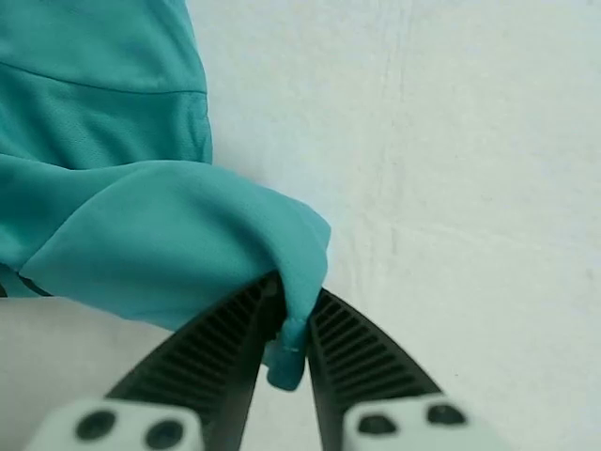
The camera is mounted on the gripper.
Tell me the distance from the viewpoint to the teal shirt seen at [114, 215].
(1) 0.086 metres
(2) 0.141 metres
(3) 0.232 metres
2
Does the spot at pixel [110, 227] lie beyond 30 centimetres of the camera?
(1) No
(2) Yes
1
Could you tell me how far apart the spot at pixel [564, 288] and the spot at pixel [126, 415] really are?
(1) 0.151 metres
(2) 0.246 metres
2
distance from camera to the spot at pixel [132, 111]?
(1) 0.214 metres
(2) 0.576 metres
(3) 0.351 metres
1
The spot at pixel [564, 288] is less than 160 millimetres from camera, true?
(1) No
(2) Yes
1
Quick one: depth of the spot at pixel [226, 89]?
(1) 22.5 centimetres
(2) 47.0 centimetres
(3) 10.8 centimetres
1
